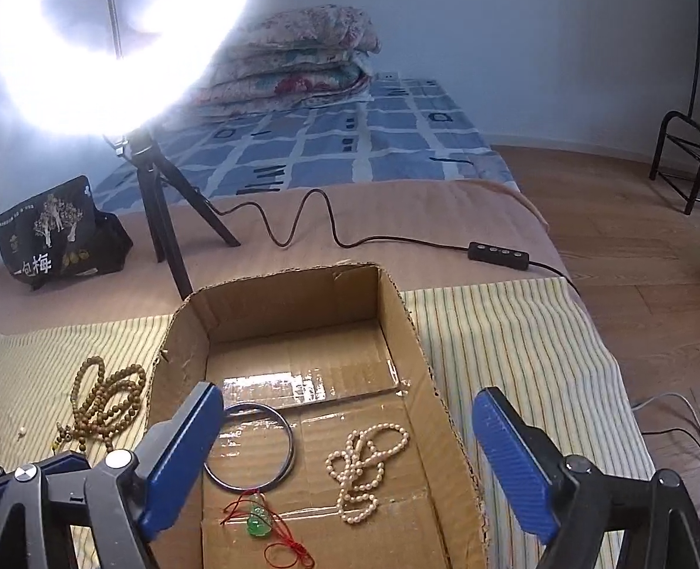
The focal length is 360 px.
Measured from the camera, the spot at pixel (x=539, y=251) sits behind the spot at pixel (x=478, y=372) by 0.117 m.
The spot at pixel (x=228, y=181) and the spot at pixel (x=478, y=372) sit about 0.559 m from each other.
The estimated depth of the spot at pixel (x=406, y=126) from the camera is 0.798 m.
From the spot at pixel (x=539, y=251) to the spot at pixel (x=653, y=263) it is 0.830 m.
